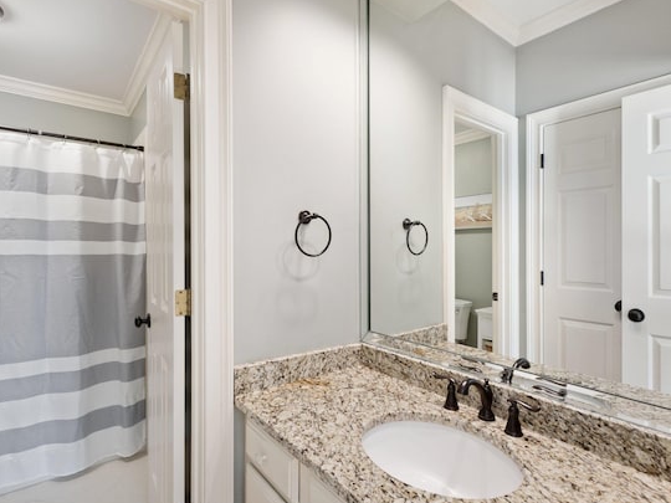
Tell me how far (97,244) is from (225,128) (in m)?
1.70

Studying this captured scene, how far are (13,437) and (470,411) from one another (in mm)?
2507

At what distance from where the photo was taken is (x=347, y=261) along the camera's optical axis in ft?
4.84

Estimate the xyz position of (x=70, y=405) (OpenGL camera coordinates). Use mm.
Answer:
(-1590, -927, -2277)

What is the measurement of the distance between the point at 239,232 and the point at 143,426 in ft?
6.59

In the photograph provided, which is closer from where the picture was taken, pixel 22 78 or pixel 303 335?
pixel 303 335

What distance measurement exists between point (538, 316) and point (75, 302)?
253cm

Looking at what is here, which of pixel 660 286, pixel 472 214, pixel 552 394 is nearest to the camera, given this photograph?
pixel 660 286

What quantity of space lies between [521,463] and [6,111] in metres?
3.55

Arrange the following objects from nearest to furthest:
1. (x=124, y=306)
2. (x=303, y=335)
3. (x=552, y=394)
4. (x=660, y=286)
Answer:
(x=660, y=286), (x=552, y=394), (x=303, y=335), (x=124, y=306)

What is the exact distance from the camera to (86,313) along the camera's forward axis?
2351 millimetres

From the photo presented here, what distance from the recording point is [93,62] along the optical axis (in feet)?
7.67

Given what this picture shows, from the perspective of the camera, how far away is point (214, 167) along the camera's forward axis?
116 cm

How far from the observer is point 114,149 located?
7.96 feet

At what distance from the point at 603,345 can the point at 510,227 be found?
0.36m

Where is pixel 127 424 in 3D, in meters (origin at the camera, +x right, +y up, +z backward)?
(-1.34, -1.12, -2.43)

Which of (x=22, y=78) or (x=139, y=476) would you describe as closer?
(x=139, y=476)

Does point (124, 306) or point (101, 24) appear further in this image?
point (124, 306)

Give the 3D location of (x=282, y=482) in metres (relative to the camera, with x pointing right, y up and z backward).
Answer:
(-0.14, -0.61, -0.98)

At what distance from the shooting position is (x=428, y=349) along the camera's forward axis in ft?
4.27

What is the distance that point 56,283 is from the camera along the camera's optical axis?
2.25m

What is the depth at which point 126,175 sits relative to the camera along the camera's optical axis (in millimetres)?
2436

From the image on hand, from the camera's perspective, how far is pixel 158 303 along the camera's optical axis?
154 cm
